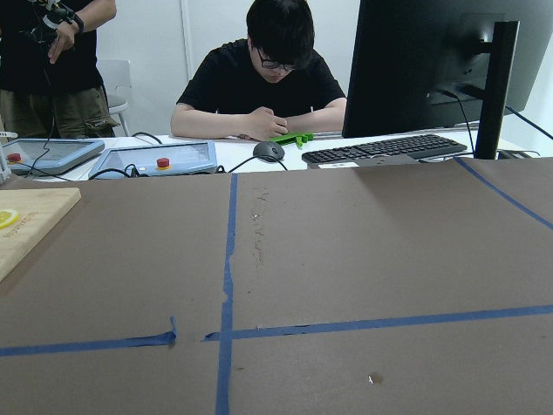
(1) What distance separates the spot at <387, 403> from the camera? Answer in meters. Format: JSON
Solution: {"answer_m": 0.281}
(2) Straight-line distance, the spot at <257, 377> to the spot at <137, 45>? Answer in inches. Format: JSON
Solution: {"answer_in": 95.7}
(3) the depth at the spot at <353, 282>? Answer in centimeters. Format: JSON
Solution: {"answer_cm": 41.0}
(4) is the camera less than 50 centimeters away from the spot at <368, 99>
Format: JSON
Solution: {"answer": false}
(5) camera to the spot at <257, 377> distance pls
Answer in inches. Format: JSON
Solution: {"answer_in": 12.0}
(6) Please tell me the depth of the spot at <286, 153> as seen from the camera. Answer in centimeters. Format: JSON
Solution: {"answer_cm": 114.0}
